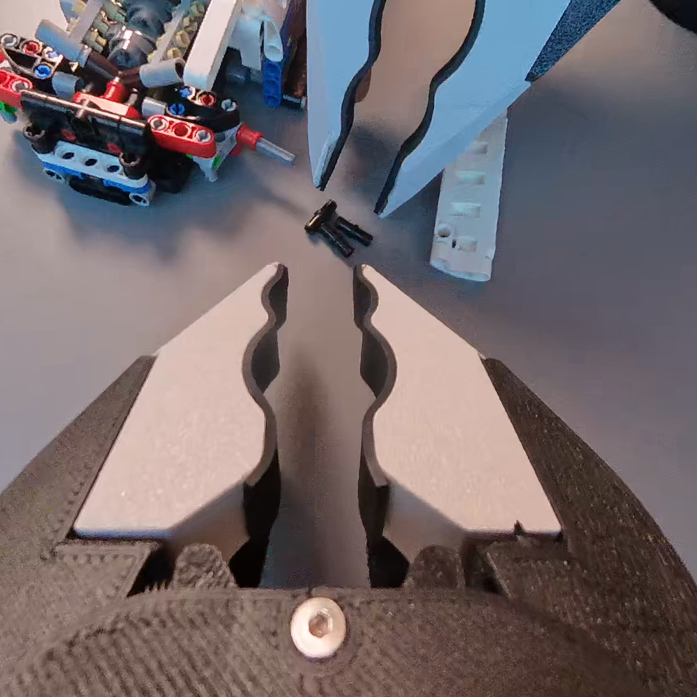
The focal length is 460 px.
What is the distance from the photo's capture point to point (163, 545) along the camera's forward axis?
0.209ft

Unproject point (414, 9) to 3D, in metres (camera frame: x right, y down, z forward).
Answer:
(0.032, -0.170, 0.219)

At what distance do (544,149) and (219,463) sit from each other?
206 millimetres

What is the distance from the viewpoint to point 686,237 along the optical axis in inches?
8.26

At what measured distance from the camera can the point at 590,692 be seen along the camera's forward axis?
1.98 inches

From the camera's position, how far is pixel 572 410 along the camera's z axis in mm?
180

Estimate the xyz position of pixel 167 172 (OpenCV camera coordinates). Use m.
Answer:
(-0.067, -0.066, 0.162)

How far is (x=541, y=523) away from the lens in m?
0.07

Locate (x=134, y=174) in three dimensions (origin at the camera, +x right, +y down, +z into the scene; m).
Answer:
(-0.073, -0.060, 0.148)

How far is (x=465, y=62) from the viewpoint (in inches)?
5.10

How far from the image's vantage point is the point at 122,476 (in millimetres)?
71

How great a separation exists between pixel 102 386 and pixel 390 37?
20.2 cm

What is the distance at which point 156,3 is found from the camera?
0.16 meters

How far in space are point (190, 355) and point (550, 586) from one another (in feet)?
0.24

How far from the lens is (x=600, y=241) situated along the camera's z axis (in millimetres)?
202
